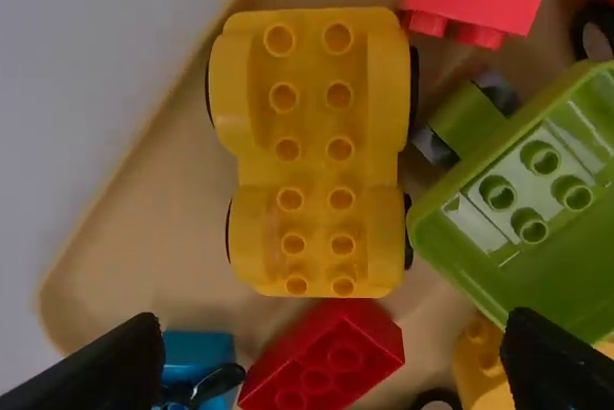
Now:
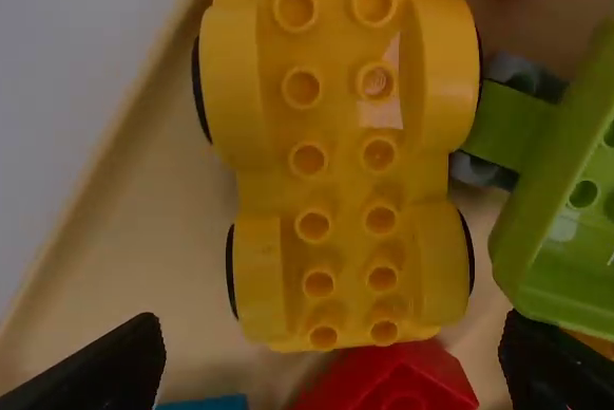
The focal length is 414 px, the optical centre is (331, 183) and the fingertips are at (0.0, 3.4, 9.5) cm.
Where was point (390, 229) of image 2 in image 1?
[348, 207]
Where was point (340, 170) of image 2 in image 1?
[310, 159]
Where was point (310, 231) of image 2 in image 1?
[288, 204]
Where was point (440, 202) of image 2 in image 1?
[387, 189]
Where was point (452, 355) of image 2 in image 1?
[395, 324]
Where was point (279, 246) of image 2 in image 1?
[264, 213]
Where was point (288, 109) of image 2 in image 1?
[272, 112]
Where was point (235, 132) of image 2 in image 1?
[232, 127]
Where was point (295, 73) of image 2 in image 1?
[278, 86]
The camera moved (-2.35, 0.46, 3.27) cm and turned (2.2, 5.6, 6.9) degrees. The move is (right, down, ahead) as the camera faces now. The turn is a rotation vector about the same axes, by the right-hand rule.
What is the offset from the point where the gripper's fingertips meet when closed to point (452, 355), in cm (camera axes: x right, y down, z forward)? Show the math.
Same point in image 1: (395, 324)
Lens distortion: small
Without the rotation = (395, 324) rotated by (-2.2, -5.6, -6.9) degrees = (372, 334)
Parallax in x = 372 - 452 = -80 px
Pixels from centre = 372 - 331 = 41 px
Depth = (focal length * move right - pixels from centre * move ahead) / parallax = (414 * (-2.35) - 41 * 3.27) / (-80) = (-972.9 - 134.07) / (-80) = -1106.97 / (-80) = 13.8 cm
Right of the camera = (x - centre x) * depth / focal length = (452 - 331) * 13.8 / 414 = 4.0 cm
Down from the camera = (y - centre y) * depth / focal length = (355 - 183) * 13.8 / 414 = 5.7 cm
From the fingertips = (right, down, depth) - fingertips = (4.0, 5.7, 13.8) - (0.0, 3.4, 9.5) = (4.0, 2.3, 4.3) cm
Would closing now pinch that exact spot? no
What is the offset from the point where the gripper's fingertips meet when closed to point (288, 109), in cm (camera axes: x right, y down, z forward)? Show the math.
Same point in image 1: (272, 112)
Lens distortion: small
Without the rotation = (272, 112) rotated by (-2.2, -5.6, -6.9) degrees = (223, 137)
Parallax in x = 223 - 288 = -65 px
Pixels from centre = 223 - 331 = -108 px
Depth = (focal length * move right - pixels from centre * move ahead) / parallax = (414 * (-2.35) - (-108) * 3.27) / (-65) = (-972.9 - (-353.16)) / (-65) = -619.74 / (-65) = 9.5 cm
Right of the camera = (x - centre x) * depth / focal length = (288 - 331) * 9.5 / 414 = -1.0 cm
Down from the camera = (y - centre y) * depth / focal length = (109 - 183) * 9.5 / 414 = -1.7 cm
From the fingertips = (right, down, depth) - fingertips = (-1.0, -1.7, 9.5) - (0.0, 3.4, 9.5) = (-1.0, -5.1, 0.0) cm
Would closing now pinch that exact spot? no
